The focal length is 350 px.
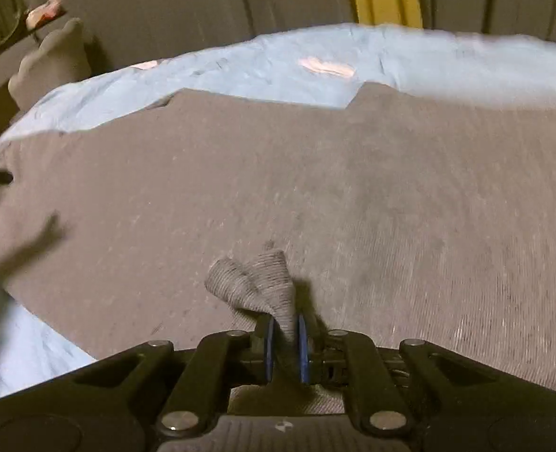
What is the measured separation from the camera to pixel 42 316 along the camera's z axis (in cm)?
20.5

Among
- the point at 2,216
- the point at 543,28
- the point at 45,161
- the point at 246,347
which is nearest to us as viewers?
the point at 246,347

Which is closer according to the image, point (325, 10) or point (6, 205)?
point (6, 205)

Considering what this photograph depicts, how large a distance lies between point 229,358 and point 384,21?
45.72 inches

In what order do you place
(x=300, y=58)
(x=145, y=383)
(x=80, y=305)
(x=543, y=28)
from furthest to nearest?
(x=543, y=28)
(x=300, y=58)
(x=80, y=305)
(x=145, y=383)

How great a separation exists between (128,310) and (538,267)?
0.235m

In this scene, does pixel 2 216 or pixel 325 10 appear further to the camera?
pixel 325 10

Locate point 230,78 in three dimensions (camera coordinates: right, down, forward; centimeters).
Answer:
(-6.3, -19.4, 43.3)

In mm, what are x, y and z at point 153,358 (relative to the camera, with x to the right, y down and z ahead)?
(-31, 32, 78)

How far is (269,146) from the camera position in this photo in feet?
0.859

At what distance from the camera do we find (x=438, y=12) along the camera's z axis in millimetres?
910

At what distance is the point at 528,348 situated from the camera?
5.05 inches

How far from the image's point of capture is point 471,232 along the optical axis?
0.566 ft

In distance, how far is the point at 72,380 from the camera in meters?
0.062

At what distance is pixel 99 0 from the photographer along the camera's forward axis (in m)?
1.281

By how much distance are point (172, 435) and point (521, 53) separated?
53.0 cm

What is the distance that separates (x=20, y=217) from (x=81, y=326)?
216 millimetres

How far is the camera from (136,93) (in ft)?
1.684

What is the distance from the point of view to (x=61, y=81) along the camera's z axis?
4.259 ft

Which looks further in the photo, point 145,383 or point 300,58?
point 300,58

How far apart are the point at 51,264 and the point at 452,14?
1.224 m

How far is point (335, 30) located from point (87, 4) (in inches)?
61.51

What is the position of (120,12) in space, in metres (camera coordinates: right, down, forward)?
(-0.739, -1.002, 1.301)
